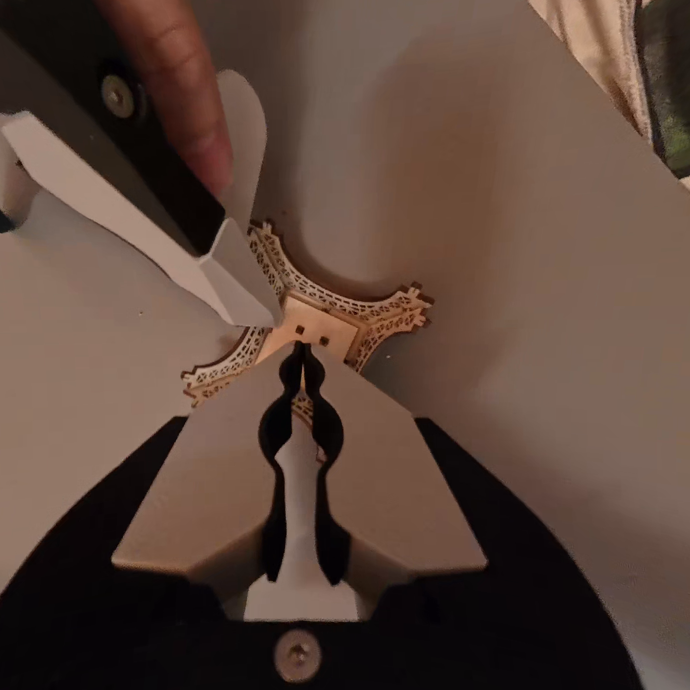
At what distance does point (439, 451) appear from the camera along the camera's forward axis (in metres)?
0.088

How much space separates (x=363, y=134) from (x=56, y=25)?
0.125 m

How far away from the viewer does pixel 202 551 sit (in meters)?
0.060

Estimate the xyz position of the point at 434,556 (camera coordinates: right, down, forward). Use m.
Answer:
(0.015, 0.036, 0.065)

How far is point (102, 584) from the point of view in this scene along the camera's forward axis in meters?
0.054

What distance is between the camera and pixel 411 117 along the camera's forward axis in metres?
0.165

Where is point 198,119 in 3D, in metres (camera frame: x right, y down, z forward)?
(-0.035, -0.052, 0.094)

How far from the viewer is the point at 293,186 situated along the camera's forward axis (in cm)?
16.8

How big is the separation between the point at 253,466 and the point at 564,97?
171 mm

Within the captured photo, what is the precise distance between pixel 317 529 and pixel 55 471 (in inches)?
6.90

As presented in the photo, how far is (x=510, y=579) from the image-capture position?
62 mm

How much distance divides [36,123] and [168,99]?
32mm

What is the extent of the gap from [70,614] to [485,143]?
7.34 inches

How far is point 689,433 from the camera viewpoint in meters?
0.170

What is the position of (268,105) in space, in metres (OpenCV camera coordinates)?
(-0.033, -0.094, 0.166)

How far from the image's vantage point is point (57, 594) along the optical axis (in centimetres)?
5.1

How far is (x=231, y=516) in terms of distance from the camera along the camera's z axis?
6.7 centimetres
